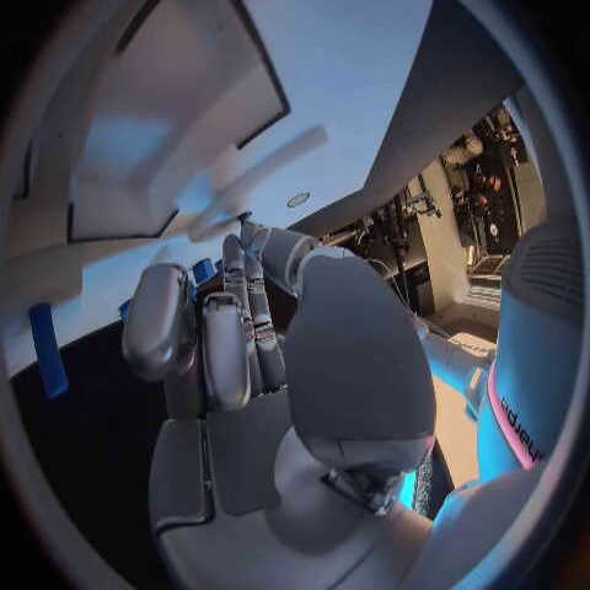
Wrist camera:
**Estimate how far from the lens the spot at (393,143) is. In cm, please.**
~11.2 cm

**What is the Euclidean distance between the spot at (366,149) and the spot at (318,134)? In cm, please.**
~6.4 cm

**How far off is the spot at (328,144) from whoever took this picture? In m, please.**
~0.089 m

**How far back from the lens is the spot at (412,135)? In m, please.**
~0.105 m

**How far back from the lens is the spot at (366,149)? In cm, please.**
~11.1 cm

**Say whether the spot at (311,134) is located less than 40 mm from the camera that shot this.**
no

